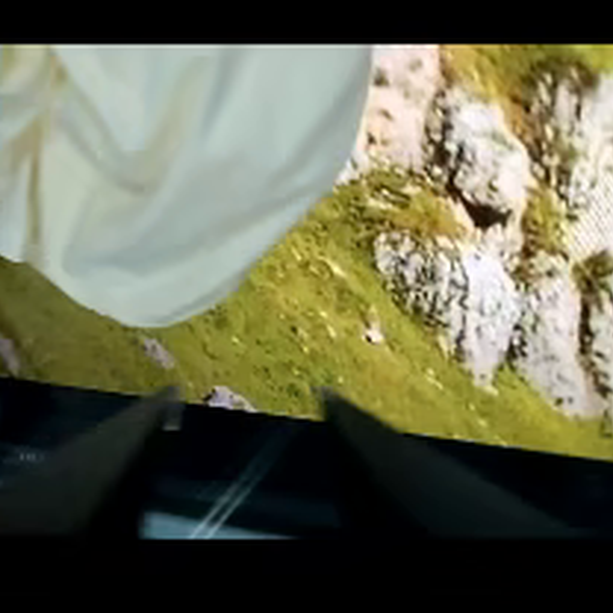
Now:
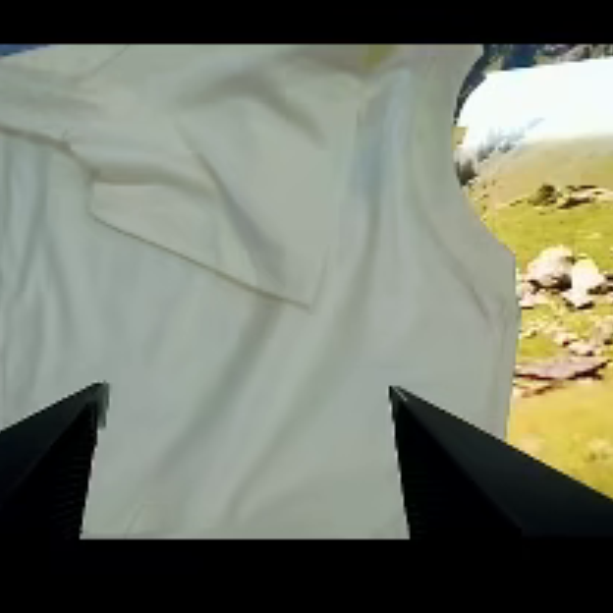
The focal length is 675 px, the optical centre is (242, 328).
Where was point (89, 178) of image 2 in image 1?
out of view
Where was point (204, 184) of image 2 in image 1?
out of view
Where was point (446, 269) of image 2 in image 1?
out of view
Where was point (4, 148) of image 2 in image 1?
out of view
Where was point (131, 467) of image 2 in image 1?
[121, 298]
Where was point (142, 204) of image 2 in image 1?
out of view
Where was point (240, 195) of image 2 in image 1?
out of view
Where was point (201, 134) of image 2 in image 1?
out of view
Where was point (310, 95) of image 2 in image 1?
out of view
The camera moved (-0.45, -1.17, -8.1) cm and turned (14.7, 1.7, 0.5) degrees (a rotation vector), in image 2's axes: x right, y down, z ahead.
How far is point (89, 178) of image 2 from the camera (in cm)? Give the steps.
Same point in image 1: out of view, so can't triangulate
Estimated depth ≈ 49.2 cm
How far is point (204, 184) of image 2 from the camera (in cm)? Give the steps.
Same point in image 1: out of view, so can't triangulate
Estimated depth ≈ 46.0 cm
